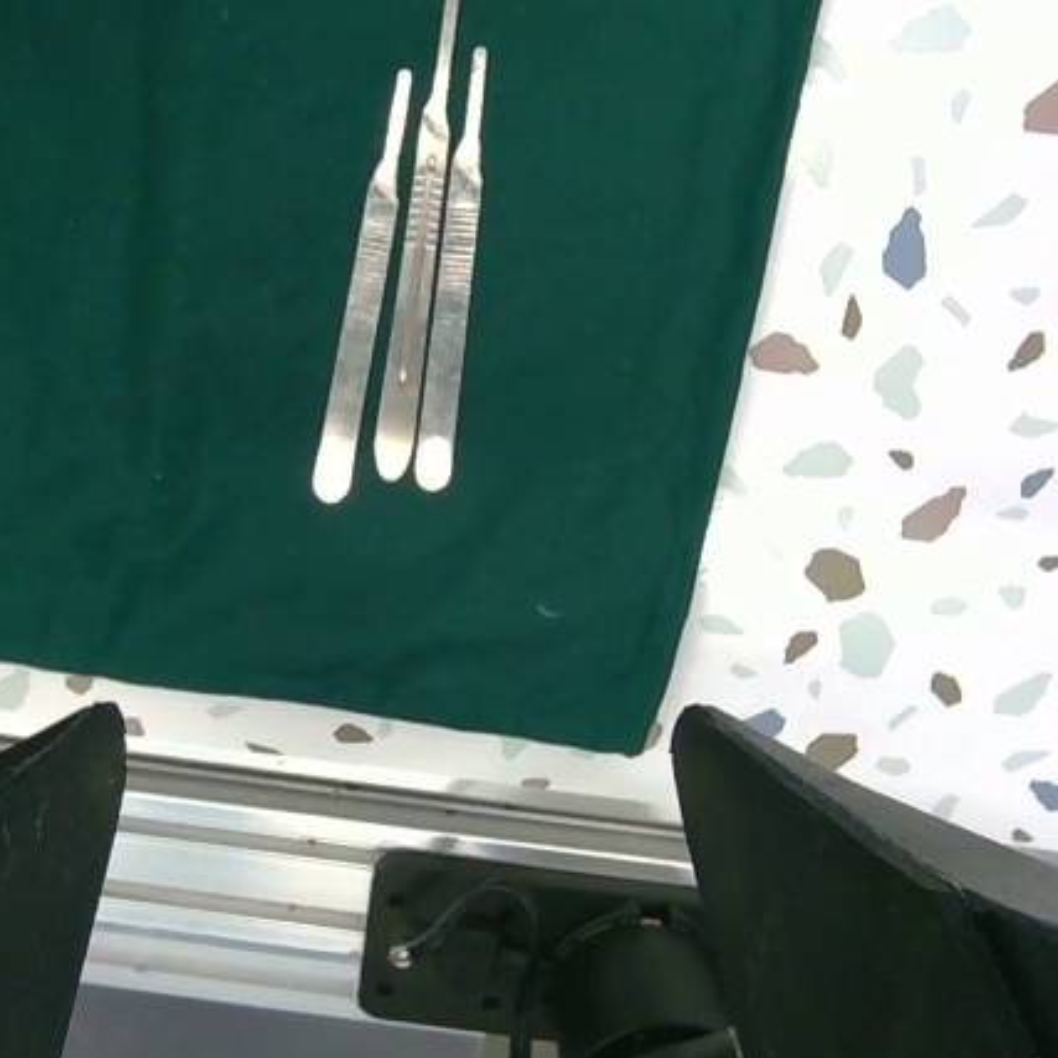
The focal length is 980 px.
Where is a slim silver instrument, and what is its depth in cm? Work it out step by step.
Location: (377, 229)
Edge pixels: (328, 502), (404, 70)
Apparent span = √((404 − 328)² + (502 − 70)²) = 439 px
Actual span ≈ 12.6 cm
Depth = focal length × actual span ÷ apparent span = 980 × 12.6 ÷ 439 = 28.1 cm
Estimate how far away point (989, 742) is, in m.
0.331
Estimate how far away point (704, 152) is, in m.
0.273
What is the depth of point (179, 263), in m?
0.289
